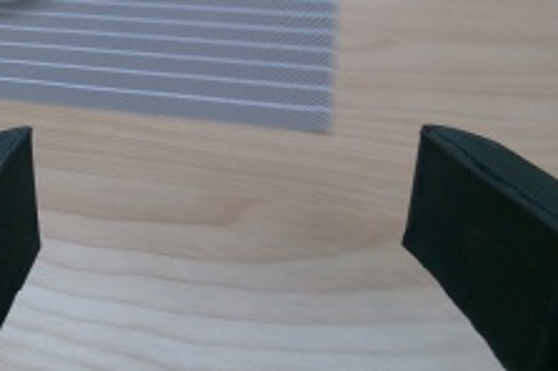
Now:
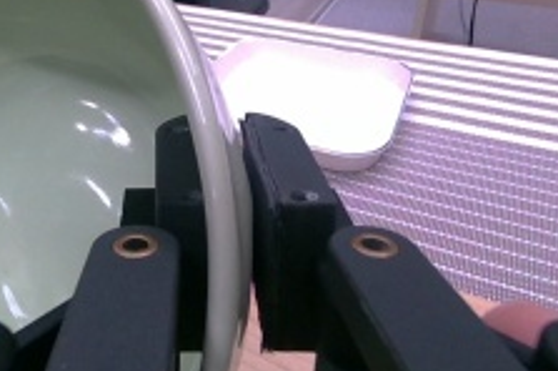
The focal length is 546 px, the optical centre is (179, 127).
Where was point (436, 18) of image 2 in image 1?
out of view
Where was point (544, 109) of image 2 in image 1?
out of view
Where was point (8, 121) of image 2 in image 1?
out of view
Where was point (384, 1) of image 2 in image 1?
out of view
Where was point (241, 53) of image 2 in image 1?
out of view
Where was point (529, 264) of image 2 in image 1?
[186, 64]
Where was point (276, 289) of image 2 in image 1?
on the gripper
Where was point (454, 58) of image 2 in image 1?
out of view
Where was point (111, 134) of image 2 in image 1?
out of view
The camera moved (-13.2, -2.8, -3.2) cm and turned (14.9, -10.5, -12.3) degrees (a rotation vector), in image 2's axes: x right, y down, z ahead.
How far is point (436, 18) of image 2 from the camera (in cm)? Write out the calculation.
Match in image 1: out of view, so can't triangulate
Estimated depth ≈ 157.3 cm
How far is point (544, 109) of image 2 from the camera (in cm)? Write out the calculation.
Match in image 1: out of view, so can't triangulate
Estimated depth ≈ 40.1 cm
